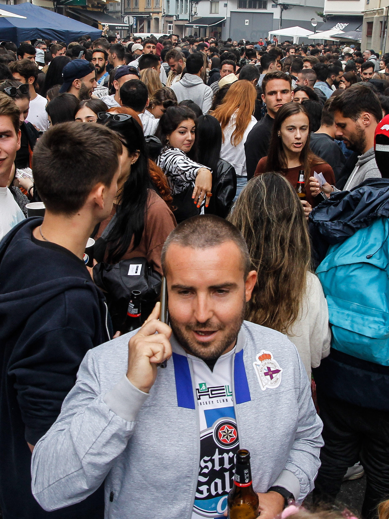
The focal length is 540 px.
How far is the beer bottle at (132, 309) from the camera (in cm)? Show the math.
Endpoints: (137, 290), (126, 332)
Real span ≈ 18.4 cm
Span in the image = √((137 - 126)² + (332 - 290)²) = 43 px
Distance = focal length · real span / span in the image = 540 · 18.4 / 43 = 231.1 cm
